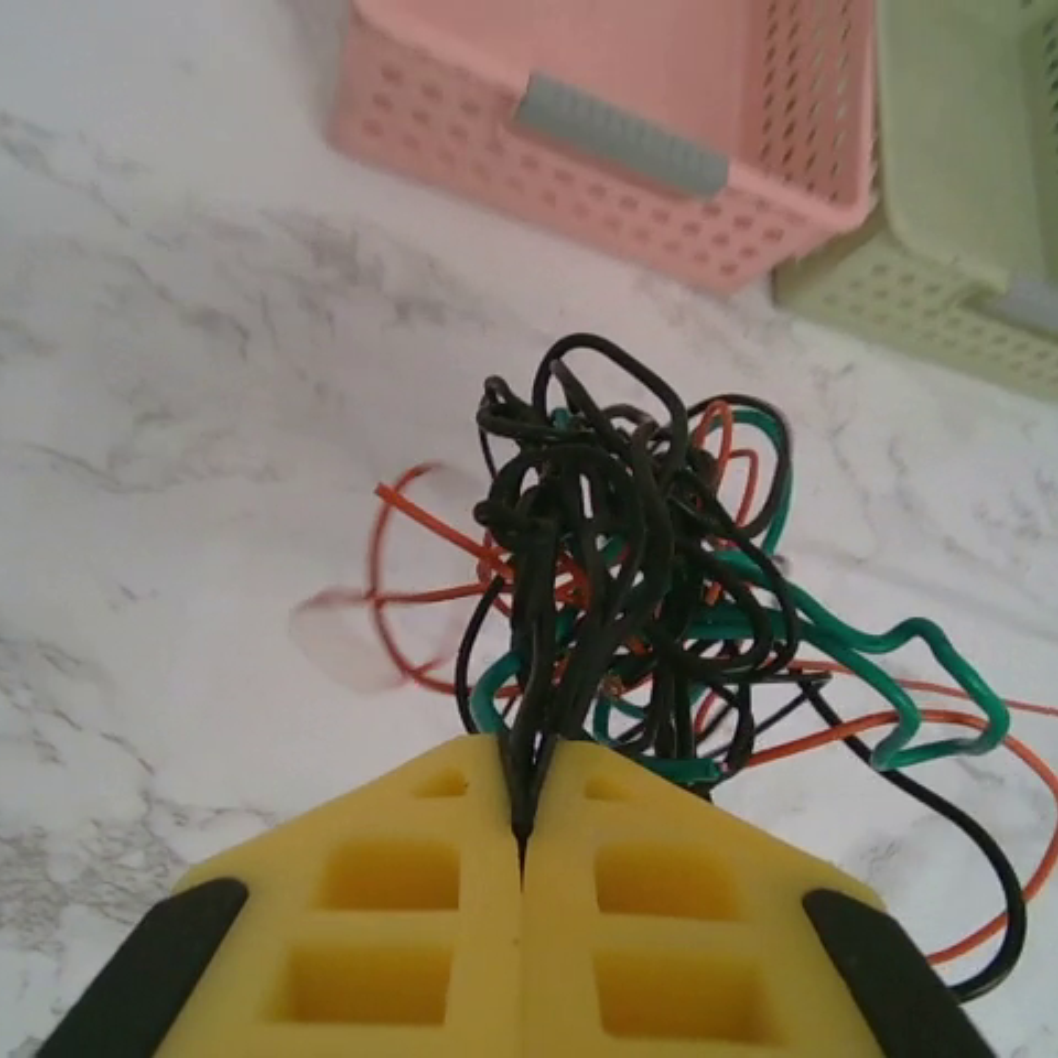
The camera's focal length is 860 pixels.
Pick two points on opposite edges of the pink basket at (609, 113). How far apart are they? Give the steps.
Actual span ≈ 21.3 cm
Edge pixels: (338, 146), (871, 146)
Span in the image = 871 − 338 = 533 px
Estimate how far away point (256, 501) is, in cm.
30.0
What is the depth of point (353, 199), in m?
0.344
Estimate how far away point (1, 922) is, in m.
0.244
